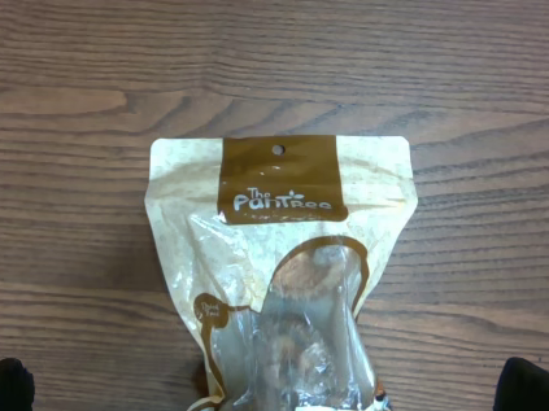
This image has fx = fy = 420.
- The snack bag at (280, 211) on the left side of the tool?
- no
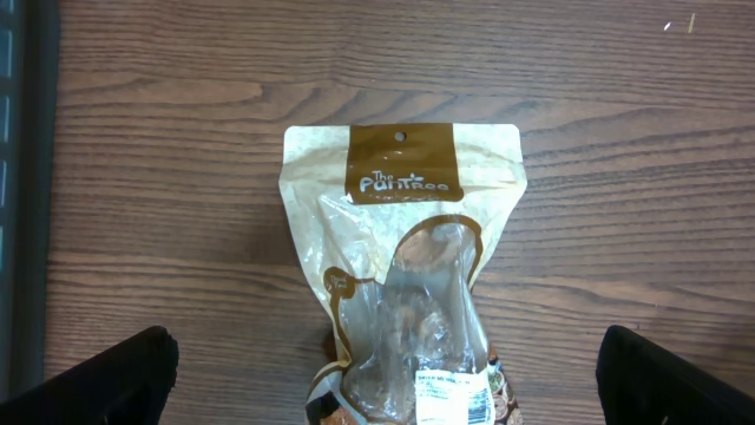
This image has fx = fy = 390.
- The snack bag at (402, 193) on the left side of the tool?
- no
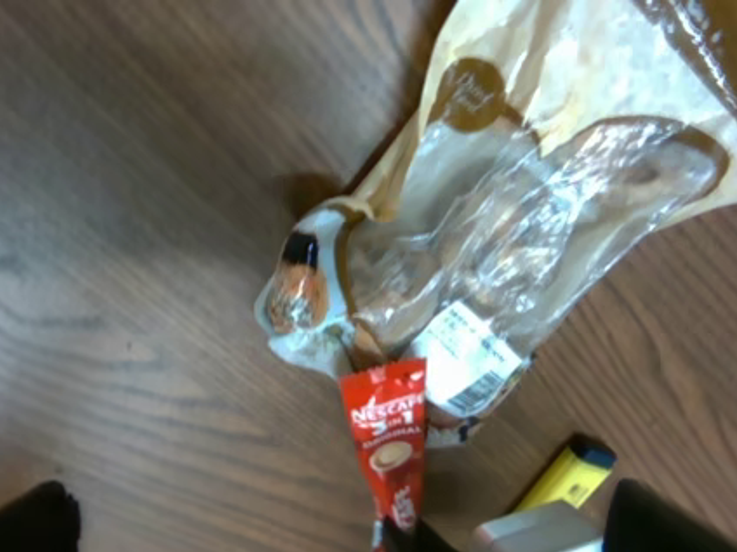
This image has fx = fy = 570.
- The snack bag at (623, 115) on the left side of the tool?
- no
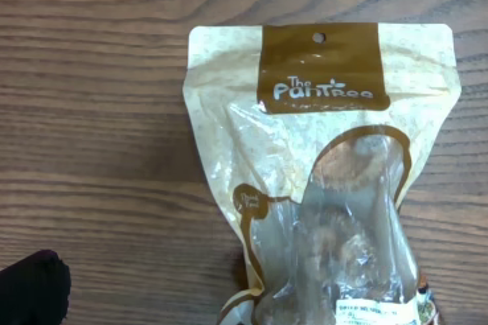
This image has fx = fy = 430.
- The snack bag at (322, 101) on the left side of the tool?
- no
